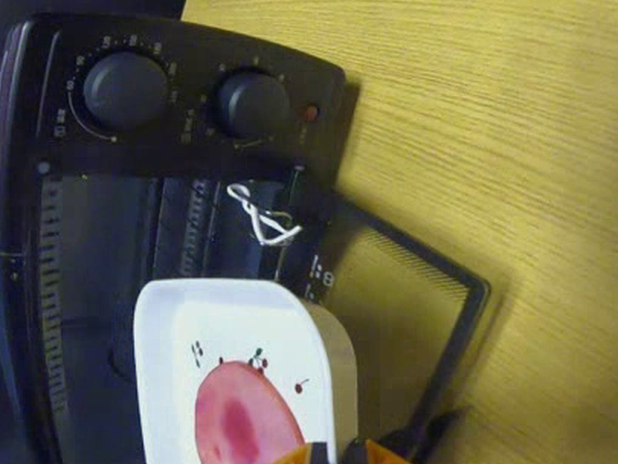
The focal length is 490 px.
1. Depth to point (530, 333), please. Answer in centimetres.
Roughly 21.0 centimetres.
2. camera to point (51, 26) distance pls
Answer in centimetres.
17.0 centimetres or so.
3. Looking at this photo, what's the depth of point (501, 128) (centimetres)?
Looks like 22.8 centimetres.
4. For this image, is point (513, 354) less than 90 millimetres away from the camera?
nope
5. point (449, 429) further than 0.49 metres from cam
nope
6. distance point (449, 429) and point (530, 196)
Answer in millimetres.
~147 millimetres
